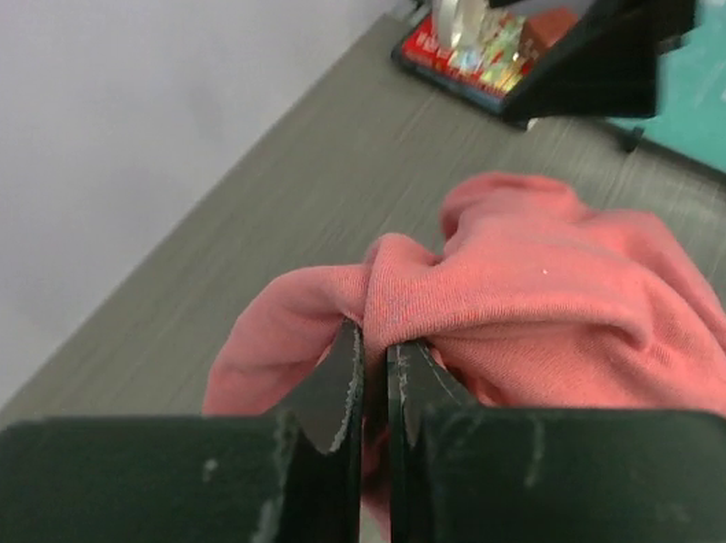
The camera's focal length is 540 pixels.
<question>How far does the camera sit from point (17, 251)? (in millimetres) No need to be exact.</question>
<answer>It's roughly 464 millimetres from the lens.</answer>
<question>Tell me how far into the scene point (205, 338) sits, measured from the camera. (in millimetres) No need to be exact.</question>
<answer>I'd say 571 millimetres.</answer>
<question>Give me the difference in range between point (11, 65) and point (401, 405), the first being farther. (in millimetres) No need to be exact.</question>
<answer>Point (11, 65) is 295 millimetres farther back.</answer>
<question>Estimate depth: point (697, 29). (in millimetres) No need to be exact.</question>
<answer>Approximately 551 millimetres.</answer>
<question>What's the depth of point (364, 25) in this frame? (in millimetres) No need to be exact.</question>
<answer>The camera is 769 millimetres from point (364, 25).</answer>
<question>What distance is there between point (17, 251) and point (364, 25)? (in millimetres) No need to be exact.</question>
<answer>Somewhere around 542 millimetres.</answer>
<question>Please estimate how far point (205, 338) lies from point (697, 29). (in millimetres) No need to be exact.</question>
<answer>The distance is about 621 millimetres.</answer>
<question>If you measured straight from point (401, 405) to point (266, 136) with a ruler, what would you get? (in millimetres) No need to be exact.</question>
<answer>Somewhere around 648 millimetres.</answer>
